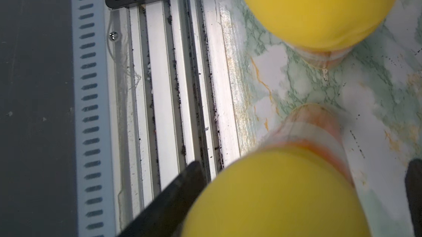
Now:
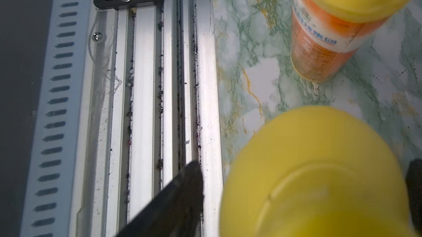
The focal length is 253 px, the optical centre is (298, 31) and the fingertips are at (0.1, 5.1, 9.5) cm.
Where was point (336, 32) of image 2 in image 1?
[312, 53]
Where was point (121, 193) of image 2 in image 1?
[153, 176]
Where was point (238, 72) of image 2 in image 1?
[246, 61]
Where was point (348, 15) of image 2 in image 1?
[313, 48]
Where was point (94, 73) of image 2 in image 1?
[116, 71]
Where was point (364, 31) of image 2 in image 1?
[341, 51]
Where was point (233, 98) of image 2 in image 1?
[244, 87]
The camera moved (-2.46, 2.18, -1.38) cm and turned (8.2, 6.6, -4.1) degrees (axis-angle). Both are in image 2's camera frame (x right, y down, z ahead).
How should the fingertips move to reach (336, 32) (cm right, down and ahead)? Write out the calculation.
In image 1: (312, 53)
Lens distortion: small
With the camera's turn undone = (312, 53) rotated by (-8.2, -6.6, 4.1) degrees = (280, 90)
Shift in y = 90 - 32 = 58 px
Pixels from centre = 90 - 31 = 59 px
Depth = (focal length × move down - pixels from centre × move ahead) / shift = (253 × 2.18 - 59 × (-1.38)) / 58 = (551.54 - (-81.42)) / 58 = 632.96 / 58 = 10.9 cm
Right of the camera = (x - centre x) × depth / focal length = (336 - 298) × 10.9 / 253 = 1.6 cm
Down from the camera = (y - centre y) × depth / focal length = (32 - 31) × 10.9 / 253 = 0.0 cm
Offset = (right, down, depth) - fingertips = (1.6, 0.0, 10.9) - (0.1, 5.1, 9.5) = (1.5, -5.1, 1.4) cm
Would closing now pinch that exact spot? no
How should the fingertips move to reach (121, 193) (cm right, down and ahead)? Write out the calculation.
In image 1: (153, 176)
Lens distortion: small
With the camera's turn undone = (153, 176) rotated by (-8.2, -6.6, 4.1) degrees = (79, 230)
Shift in x = 79 - 121 = -42 px
Pixels from centre = 79 - 298 = -219 px
Depth = (focal length × move right - pixels from centre × move ahead) / shift = (253 × (-2.46) - (-219) × (-1.38)) / (-42) = (-622.38 - 302.22) / (-42) = -924.6 / (-42) = 22.0 cm
Right of the camera ≈ -15.6 cm
Down from the camera ≈ 13.2 cm
Offset = (right, down, depth) - fingertips = (-15.6, 13.2, 22.0) - (0.1, 5.1, 9.5) = (-15.7, 8.1, 12.5) cm
Would closing now pinch that exact spot? no
